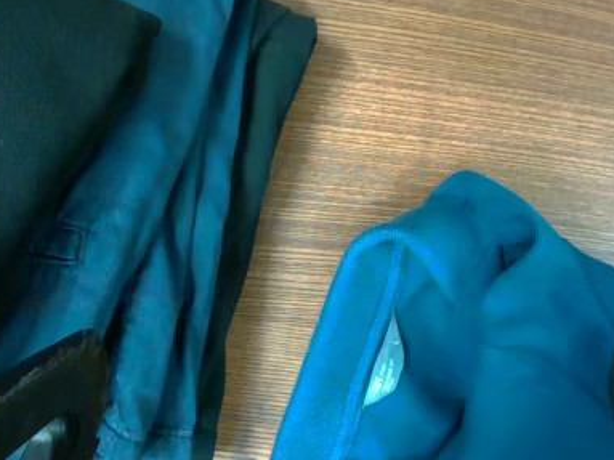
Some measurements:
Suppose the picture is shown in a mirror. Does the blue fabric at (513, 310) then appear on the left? yes
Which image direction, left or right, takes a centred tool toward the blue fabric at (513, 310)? right
